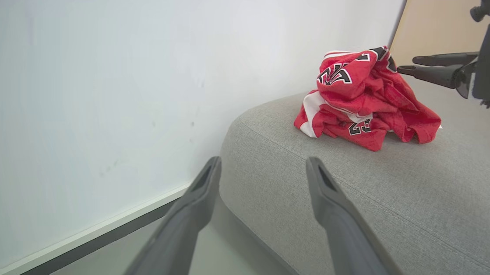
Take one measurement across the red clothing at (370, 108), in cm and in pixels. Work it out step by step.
True size ~ 15.2 cm
Edge pixels: (362, 146), (384, 45)
Size in the image = sqrt((384 - 362)**2 + (146 - 45)**2) = 103 px
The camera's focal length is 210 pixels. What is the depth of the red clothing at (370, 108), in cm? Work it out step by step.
Distance = focal length * true size / size in the image = 210 * 15.2 / 103 = 31.0 cm
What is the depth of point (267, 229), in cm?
42.3
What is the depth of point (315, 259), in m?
0.357
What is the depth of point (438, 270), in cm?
25.0
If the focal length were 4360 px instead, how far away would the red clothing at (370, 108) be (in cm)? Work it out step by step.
Distance = focal length * true size / size in the image = 4360 * 15.2 / 103 = 643.4 cm
